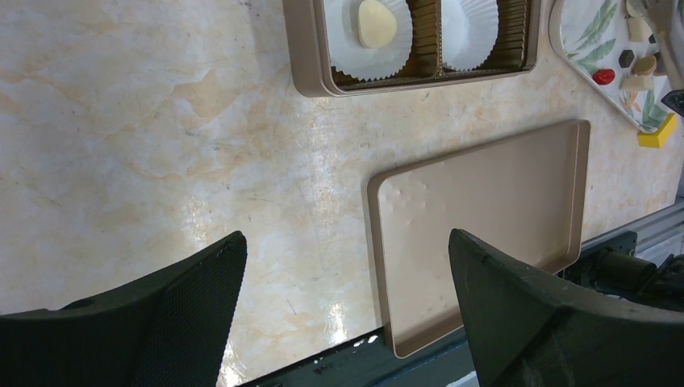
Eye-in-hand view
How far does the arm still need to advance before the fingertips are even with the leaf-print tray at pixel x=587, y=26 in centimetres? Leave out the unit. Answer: 32.4
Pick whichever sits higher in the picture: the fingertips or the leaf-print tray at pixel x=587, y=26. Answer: the leaf-print tray at pixel x=587, y=26
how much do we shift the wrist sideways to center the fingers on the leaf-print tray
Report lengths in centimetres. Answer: right: 27.7
